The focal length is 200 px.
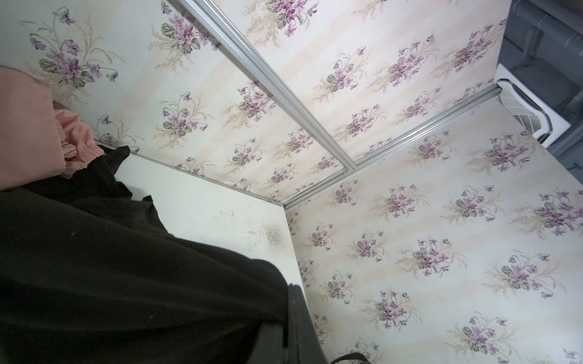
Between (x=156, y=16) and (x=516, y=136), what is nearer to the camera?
(x=156, y=16)

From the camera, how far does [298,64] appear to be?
51.2cm

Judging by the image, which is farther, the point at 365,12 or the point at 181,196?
the point at 181,196

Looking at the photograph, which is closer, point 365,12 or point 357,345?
point 365,12

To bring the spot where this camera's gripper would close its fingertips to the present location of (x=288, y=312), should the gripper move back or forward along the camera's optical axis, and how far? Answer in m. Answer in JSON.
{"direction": "back", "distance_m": 0.017}

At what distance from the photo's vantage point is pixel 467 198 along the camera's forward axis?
0.717 metres

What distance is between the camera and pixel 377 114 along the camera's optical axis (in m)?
0.731

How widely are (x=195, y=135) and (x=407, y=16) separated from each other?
24.13 inches

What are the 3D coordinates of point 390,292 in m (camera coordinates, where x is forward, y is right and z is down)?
(0.772, 0.390, 0.399)

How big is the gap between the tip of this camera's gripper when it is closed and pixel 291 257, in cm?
84.7

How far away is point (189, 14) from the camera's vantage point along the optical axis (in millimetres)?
379

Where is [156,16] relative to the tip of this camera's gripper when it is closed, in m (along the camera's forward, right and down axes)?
(0.273, -0.236, -0.325)

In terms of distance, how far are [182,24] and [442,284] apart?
3.283 feet

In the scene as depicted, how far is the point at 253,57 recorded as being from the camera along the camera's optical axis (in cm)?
39.3

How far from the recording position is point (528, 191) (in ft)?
2.104

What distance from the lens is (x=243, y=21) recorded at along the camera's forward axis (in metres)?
0.412

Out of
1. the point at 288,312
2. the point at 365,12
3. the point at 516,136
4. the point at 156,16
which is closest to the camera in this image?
the point at 288,312

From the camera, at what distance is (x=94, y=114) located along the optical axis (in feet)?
1.468

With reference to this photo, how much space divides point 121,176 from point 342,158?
28.46 inches

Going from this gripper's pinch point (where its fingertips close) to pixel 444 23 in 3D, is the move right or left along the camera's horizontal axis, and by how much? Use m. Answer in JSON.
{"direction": "right", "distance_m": 0.402}

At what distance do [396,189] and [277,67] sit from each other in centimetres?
65.6

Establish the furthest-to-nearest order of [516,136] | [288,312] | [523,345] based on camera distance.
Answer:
[516,136] > [523,345] > [288,312]

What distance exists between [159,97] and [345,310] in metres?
0.939

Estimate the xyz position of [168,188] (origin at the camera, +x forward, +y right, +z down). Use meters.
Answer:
(0.559, -0.325, 0.024)

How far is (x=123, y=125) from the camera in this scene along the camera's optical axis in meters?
0.488

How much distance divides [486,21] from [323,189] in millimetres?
735

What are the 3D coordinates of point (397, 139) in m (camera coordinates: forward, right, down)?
(0.862, 0.464, -0.160)
